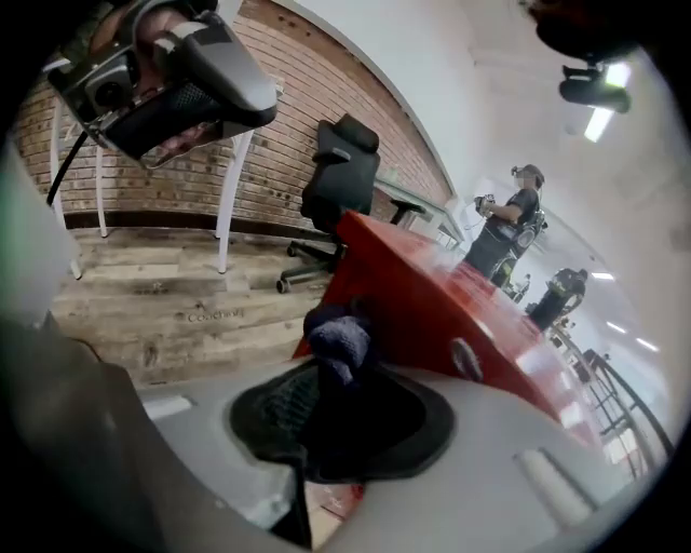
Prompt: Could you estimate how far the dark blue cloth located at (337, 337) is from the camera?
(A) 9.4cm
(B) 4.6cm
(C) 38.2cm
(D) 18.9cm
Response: A

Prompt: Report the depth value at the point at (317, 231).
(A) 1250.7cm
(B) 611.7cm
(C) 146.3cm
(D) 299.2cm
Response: C

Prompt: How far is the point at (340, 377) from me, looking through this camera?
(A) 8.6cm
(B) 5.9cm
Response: A

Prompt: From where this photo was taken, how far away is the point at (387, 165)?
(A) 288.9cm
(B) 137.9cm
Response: B

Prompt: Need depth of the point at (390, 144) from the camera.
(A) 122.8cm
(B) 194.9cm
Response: A

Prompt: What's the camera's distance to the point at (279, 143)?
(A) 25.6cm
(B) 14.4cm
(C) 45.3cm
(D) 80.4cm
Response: D

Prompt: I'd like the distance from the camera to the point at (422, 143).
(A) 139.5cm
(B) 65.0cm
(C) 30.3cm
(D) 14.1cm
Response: A

